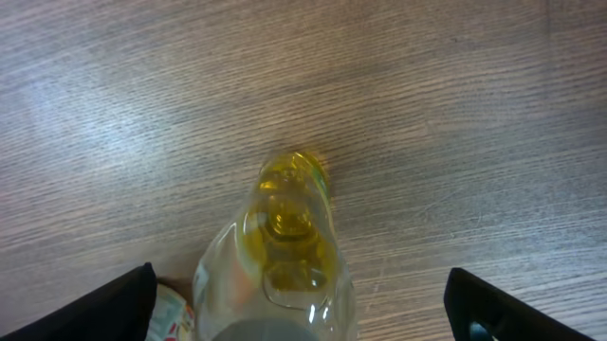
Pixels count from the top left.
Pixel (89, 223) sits 8.4 in from the camera.
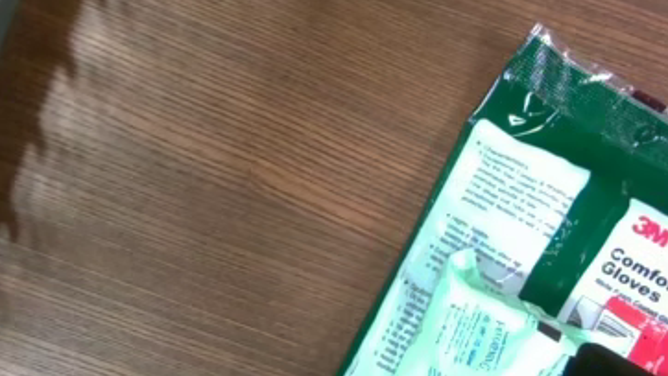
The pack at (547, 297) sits 10.7 in from the camera.
